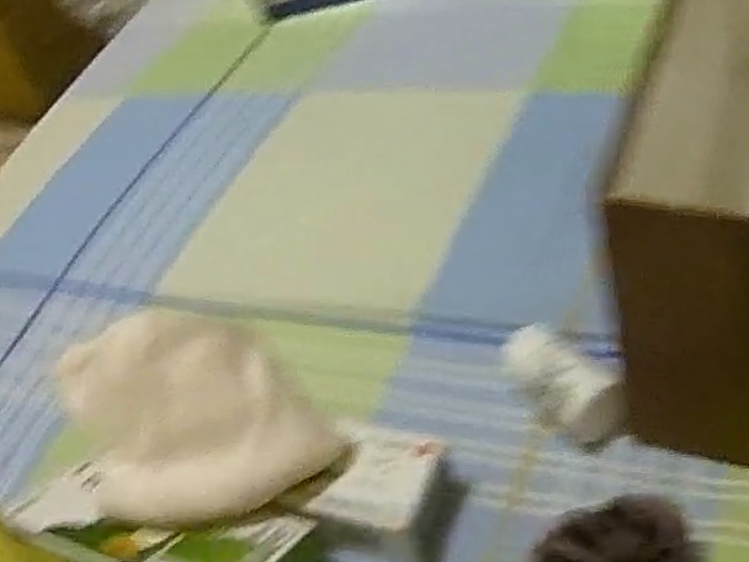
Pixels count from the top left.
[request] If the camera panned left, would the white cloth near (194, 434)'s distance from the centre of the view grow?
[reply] no
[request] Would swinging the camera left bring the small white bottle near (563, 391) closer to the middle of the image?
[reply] no
